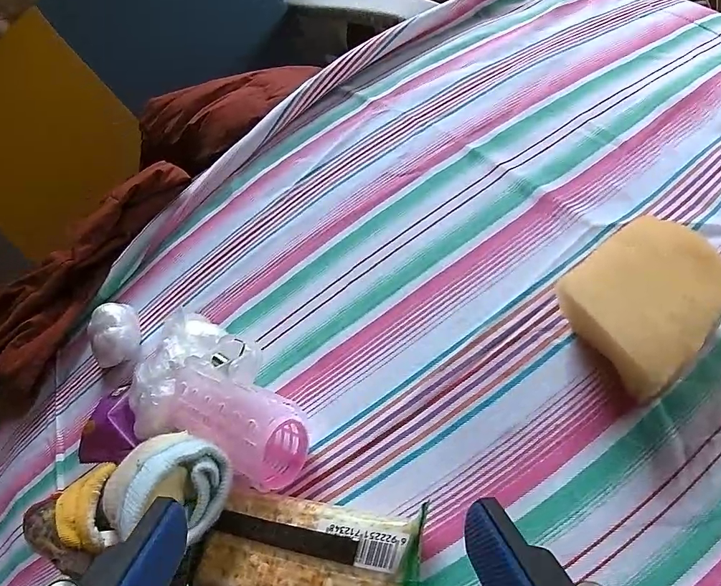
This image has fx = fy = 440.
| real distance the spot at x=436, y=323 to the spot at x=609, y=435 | 93 mm. |
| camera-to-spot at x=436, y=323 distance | 204 mm. |
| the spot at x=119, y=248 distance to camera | 344 mm. |
